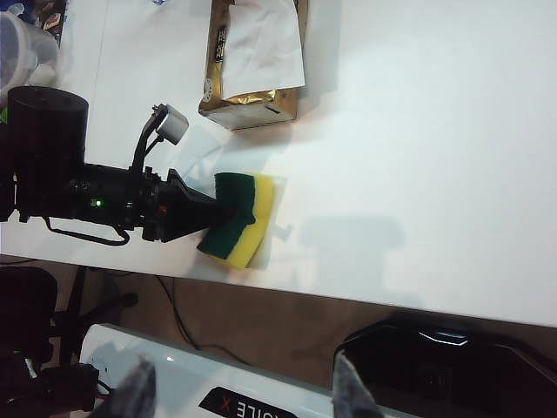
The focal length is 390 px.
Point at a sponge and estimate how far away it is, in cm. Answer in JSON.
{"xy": [232, 241], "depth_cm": 41.5}
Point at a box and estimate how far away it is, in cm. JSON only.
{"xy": [258, 108], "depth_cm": 39.3}
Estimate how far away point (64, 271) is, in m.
2.17
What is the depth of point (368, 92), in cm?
36.7
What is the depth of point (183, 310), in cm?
161.9
